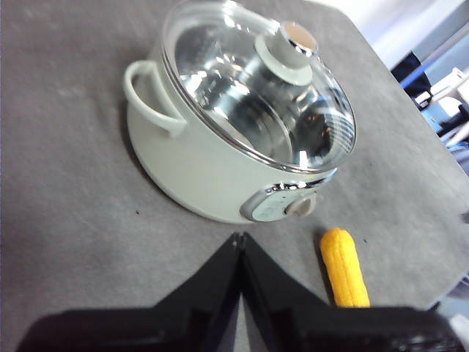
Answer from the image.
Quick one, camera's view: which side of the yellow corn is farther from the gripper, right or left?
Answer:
right
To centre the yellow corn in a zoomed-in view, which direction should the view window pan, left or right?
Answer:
right
